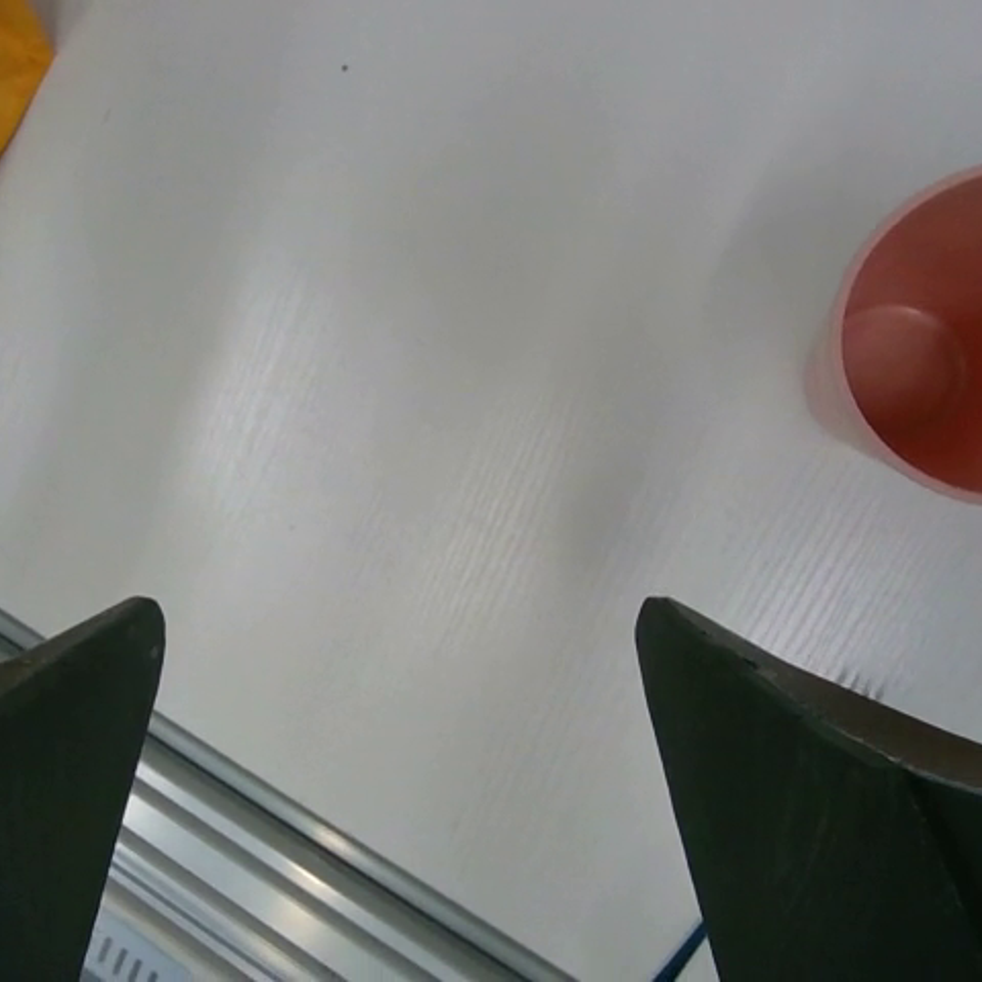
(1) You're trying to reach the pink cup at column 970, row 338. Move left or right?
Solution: right
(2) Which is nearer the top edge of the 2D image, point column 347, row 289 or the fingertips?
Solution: point column 347, row 289
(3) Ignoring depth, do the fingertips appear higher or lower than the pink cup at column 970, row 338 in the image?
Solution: lower
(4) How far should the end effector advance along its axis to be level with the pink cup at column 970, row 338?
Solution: approximately 15.9 cm
